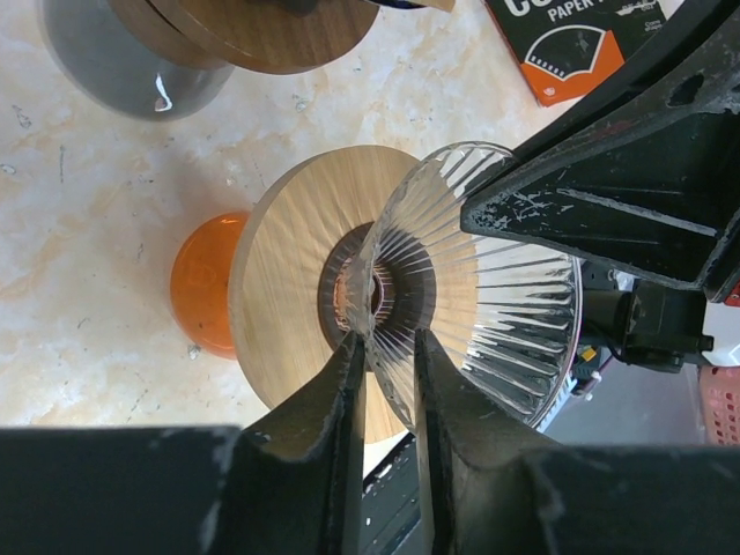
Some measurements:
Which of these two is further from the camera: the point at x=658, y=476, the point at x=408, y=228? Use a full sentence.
As for the point at x=658, y=476 and the point at x=408, y=228, the farther away is the point at x=408, y=228.
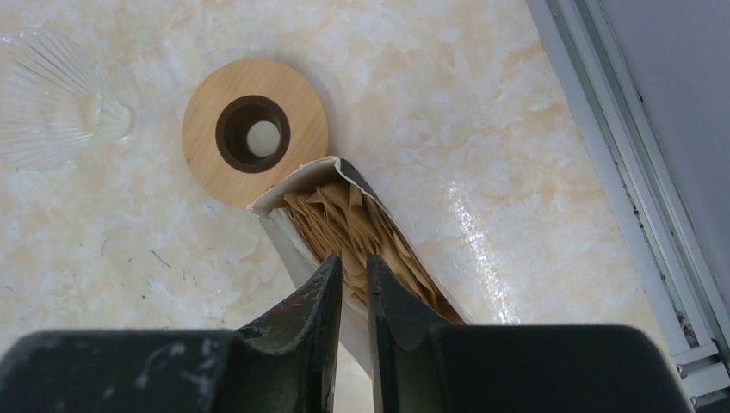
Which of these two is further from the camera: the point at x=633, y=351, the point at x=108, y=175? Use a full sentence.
As for the point at x=633, y=351 and the point at x=108, y=175, the farther away is the point at x=108, y=175.
